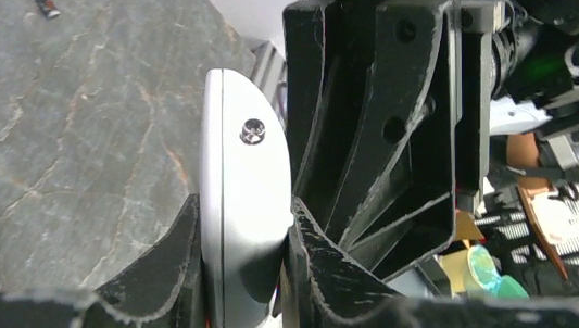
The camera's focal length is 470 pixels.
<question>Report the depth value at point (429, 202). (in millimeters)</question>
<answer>About 186 mm</answer>
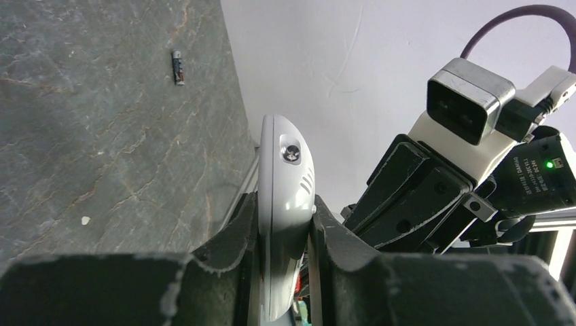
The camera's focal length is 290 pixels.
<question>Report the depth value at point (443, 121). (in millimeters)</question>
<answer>About 195 mm</answer>
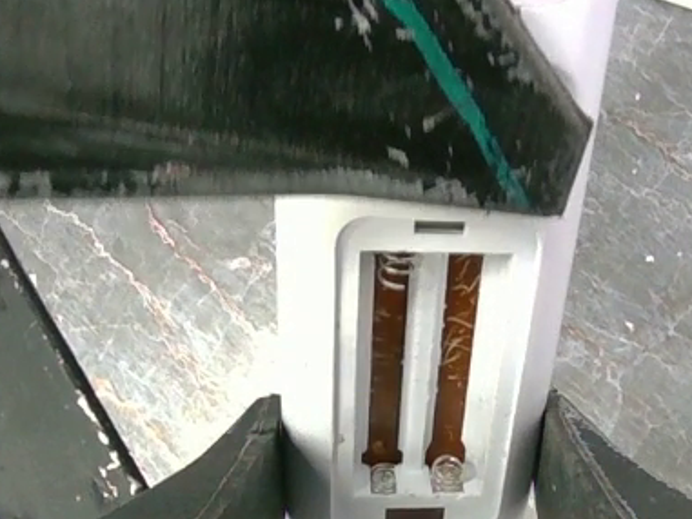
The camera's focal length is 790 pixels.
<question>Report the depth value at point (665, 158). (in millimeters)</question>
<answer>About 289 mm</answer>
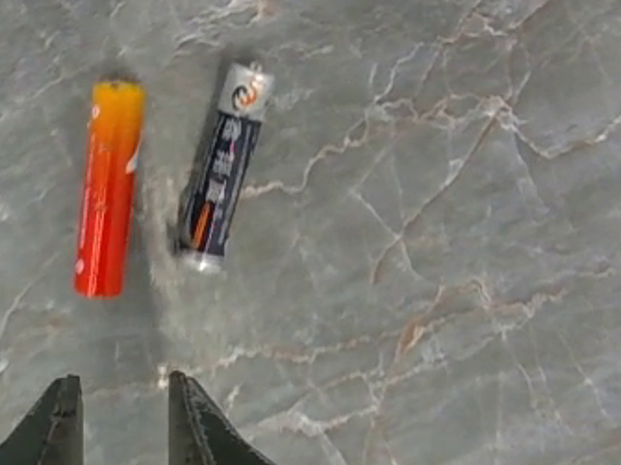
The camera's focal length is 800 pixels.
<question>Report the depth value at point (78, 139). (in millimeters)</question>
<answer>About 159 mm</answer>
